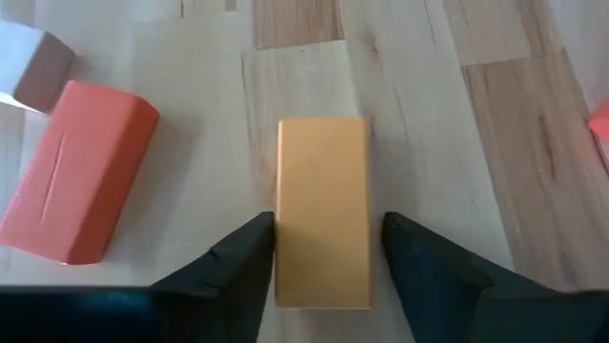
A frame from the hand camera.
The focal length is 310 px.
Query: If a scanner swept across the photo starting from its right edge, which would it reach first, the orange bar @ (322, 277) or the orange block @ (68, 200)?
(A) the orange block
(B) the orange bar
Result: (B)
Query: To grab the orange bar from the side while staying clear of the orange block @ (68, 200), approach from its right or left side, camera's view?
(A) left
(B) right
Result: (B)
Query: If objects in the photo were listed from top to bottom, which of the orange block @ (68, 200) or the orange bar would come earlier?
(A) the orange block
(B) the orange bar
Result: (A)
